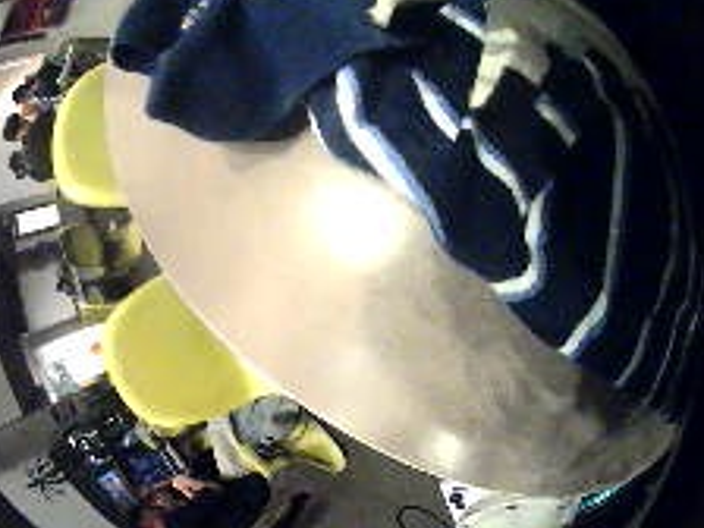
### Which object has the greater depth, the surface at (x=139, y=265) or the surface at (x=322, y=193)?
surface at (x=139, y=265)

### distance from camera to the surface at (x=161, y=451)? Use m. Leave out the unit.
0.776

### Could you work out the distance between the surface at (x=139, y=265) and the surface at (x=92, y=180)? Use m. Leave out the unit.
2.540

### Which one is deeper in the image, the surface at (x=136, y=469) or the surface at (x=457, y=359)?
surface at (x=136, y=469)

### Depth to the surface at (x=92, y=180), please. Use m. Leave out the unit.
0.253

### From the camera, how far is the surface at (x=322, y=429)? Use m. Leave out the unit.
1.132

